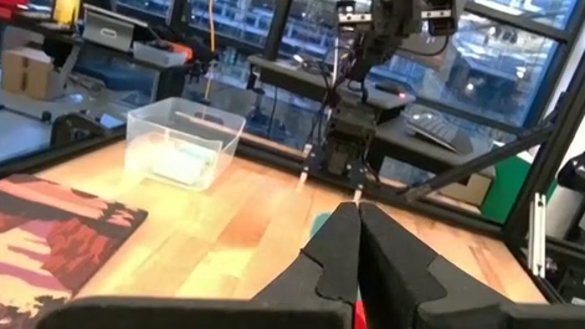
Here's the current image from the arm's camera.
Q: How far does point (446, 162) lie from the point of view of this shot? No need to be exact. Say it as you would aloud.
A: One hundred six centimetres
Q: I'm trying to figure out if point (517, 232) or point (530, 85) is closer to the camera. Which?
A: Point (517, 232)
Q: What depth would a depth sensor at the camera report for point (352, 216)? No need to be exact. Say it as you would aloud.
A: Nine centimetres
Q: Which is closest to the camera between point (275, 71) and point (241, 80)?
A: Point (275, 71)
Q: How far from the camera would you say point (527, 102) is? No need to be exact. Say it as you would aloud.
A: Three hundred forty-five centimetres
Q: Find the real distance, not the image one, between point (517, 232) and point (446, 162). No need to be exact. Say it as you would aloud.
A: Thirty-four centimetres
